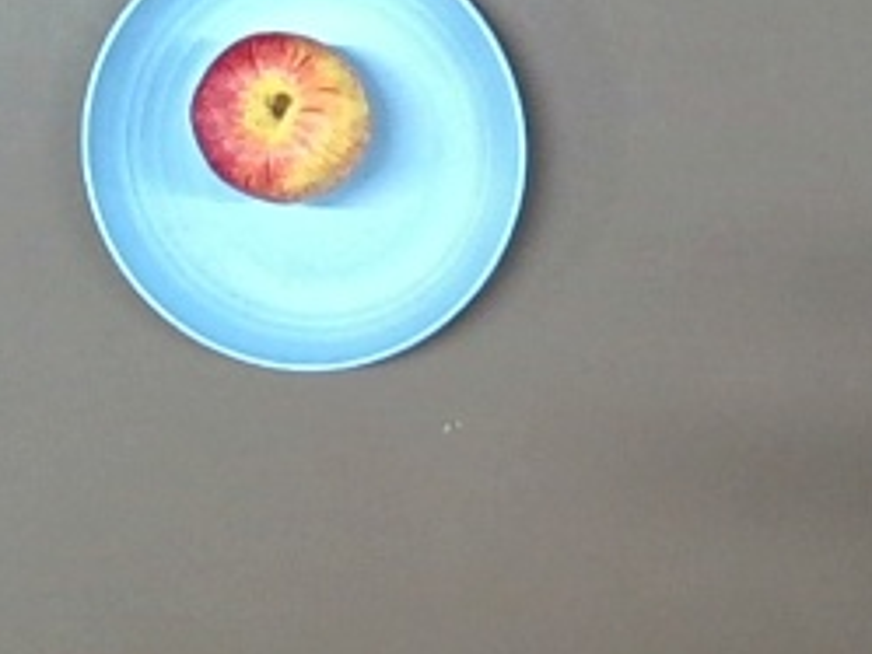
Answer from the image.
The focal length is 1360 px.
If the apple gets towed away from the middle of the image, which side goes last, right or left?
Answer: right
Which edge of the photo, left or right, is the apple nearer to?
Answer: left
If the robot must push one through a tight opening, which is the safer choice, the plate near column 348, row 281 or the apple?
Answer: the apple
Would a positive result for the width of the apple minus the width of the plate near column 348, row 281 indicate a calculation mistake?
Answer: yes
